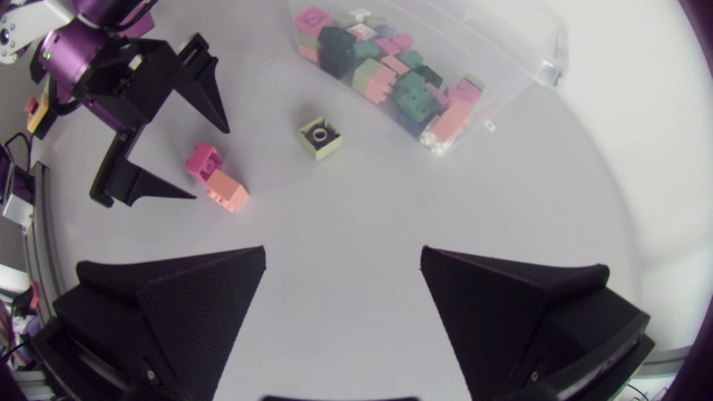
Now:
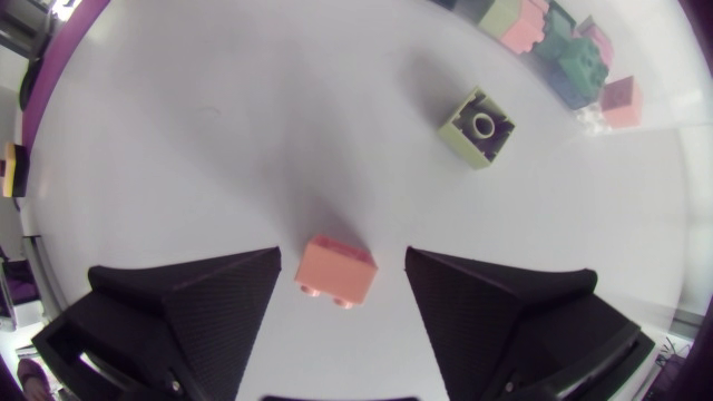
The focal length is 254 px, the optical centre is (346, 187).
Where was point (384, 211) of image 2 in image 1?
[261, 175]
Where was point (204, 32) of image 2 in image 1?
hidden
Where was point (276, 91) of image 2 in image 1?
[230, 113]
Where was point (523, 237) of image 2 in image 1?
[351, 210]
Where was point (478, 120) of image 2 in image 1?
[317, 132]
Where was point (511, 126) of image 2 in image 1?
[338, 135]
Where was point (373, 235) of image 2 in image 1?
[252, 187]
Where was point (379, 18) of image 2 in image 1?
[293, 83]
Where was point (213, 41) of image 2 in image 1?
hidden
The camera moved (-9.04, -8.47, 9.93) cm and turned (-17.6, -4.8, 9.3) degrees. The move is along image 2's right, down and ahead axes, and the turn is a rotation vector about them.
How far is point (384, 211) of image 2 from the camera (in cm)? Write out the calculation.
In image 1: (261, 175)
Lens distortion: small
With the camera's turn undone = (261, 175) rotated by (17.6, 4.8, -9.3) degrees = (273, 108)
Parallax in x = 273 - 384 = -111 px
Pixels from centre = 273 - 346 = -73 px
Depth = (focal length * move right - pixels from centre * move ahead) / parallax = (254 * (-9.04) - (-73) * 9.93) / (-111) = (-2296.16 - (-724.89)) / (-111) = -1571.27 / (-111) = 14.2 cm
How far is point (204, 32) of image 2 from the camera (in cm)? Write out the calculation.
In image 1: hidden, so can't triangulate
Estimated depth: about 14.4 cm
